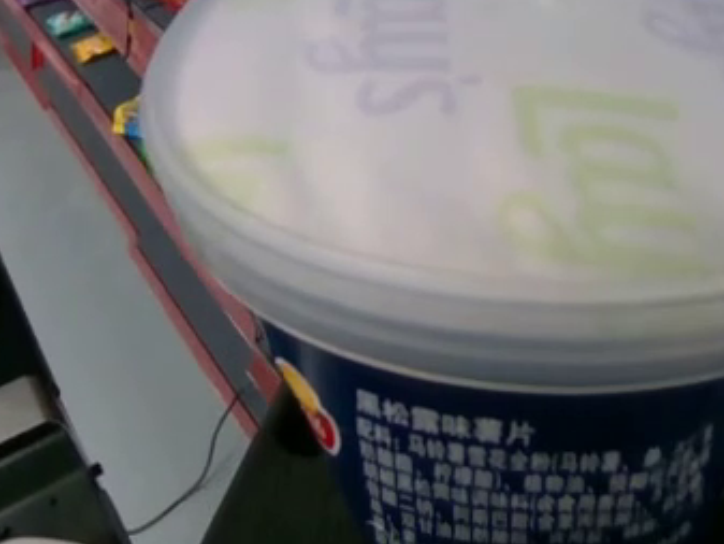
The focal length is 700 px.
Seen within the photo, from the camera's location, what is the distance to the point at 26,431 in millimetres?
498

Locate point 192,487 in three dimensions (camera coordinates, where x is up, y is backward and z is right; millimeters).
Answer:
(-424, -1420, -331)

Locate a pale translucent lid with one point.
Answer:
[546,119]

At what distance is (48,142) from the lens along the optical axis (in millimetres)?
2331

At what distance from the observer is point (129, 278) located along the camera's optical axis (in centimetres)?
184.0

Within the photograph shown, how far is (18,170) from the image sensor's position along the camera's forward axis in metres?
2.241

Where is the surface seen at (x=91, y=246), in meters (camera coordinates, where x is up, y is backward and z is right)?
(0.069, -1.955, -0.719)

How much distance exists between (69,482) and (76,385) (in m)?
1.208

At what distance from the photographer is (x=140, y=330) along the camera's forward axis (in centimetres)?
172.9

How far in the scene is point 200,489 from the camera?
1.401m

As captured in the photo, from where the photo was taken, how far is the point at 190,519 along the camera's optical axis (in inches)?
53.91

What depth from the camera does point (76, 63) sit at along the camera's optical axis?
146.4 cm
